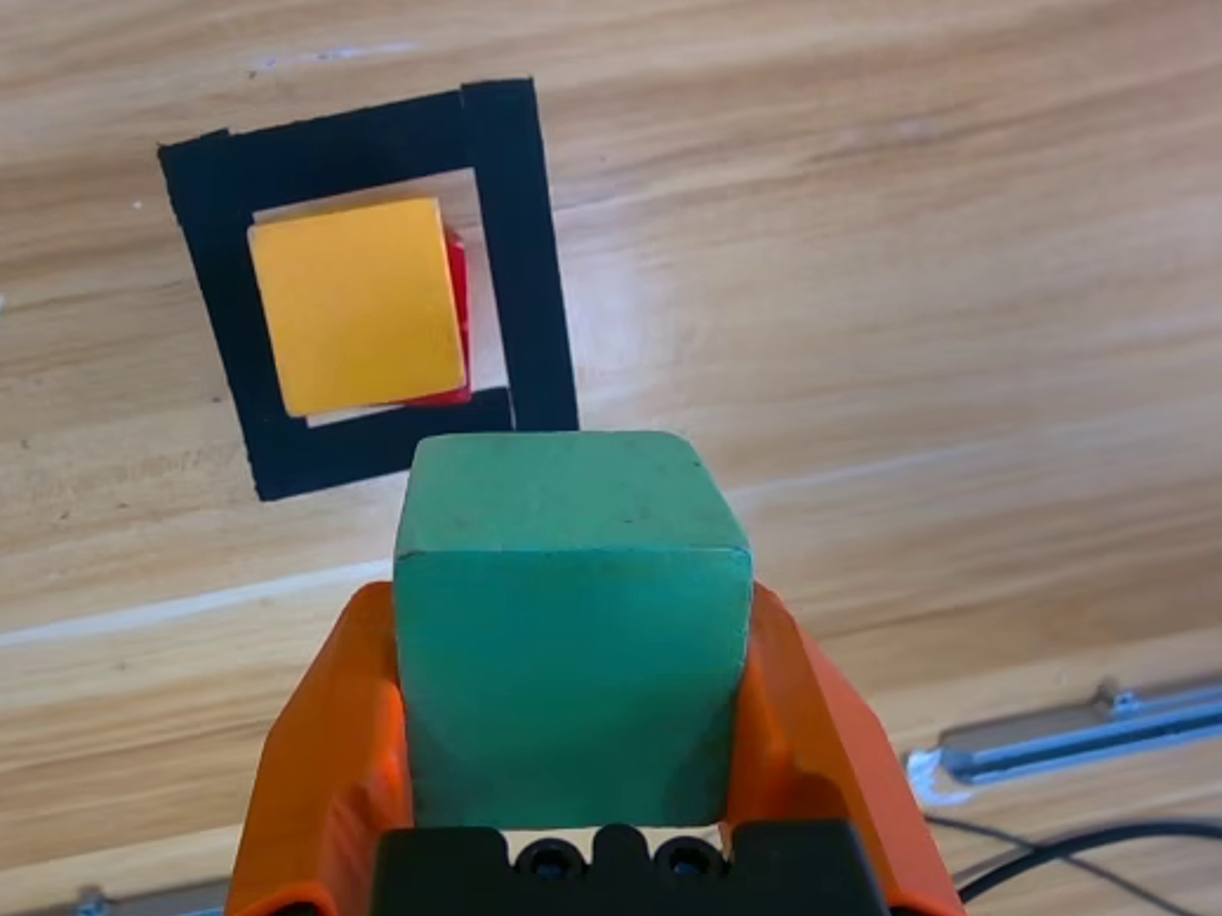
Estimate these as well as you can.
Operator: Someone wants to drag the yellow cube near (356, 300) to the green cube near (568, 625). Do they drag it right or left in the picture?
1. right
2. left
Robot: 1.
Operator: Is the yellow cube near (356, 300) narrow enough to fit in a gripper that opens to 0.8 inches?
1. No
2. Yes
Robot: 1.
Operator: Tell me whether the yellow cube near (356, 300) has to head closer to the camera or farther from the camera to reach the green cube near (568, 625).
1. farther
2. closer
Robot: 2.
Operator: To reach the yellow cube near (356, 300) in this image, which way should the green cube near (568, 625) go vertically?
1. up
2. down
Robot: 1.
